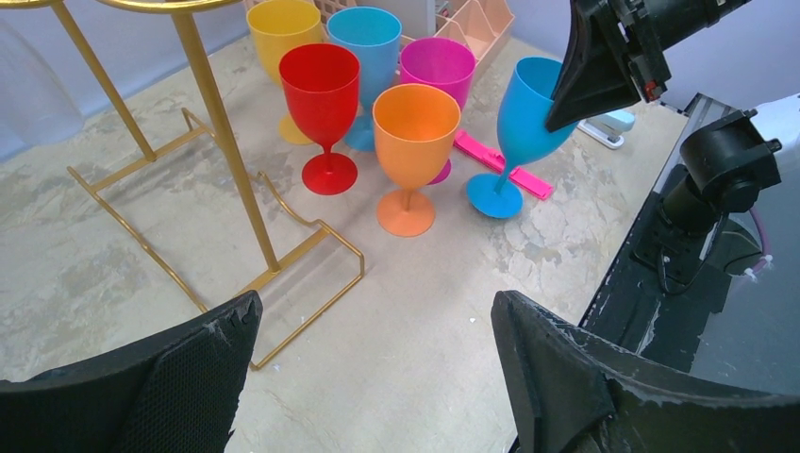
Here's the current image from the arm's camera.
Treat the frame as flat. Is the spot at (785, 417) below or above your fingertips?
below
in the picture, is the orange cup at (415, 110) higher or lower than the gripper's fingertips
higher
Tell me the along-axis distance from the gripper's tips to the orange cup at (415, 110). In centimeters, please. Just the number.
30
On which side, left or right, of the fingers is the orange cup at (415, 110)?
right
